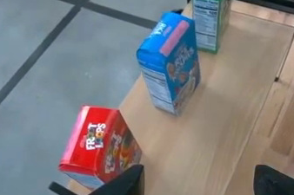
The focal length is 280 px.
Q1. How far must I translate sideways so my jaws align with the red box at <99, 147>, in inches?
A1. Left: 3.3 inches.

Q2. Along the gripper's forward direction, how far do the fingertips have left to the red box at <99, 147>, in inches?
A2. 5.9 inches.

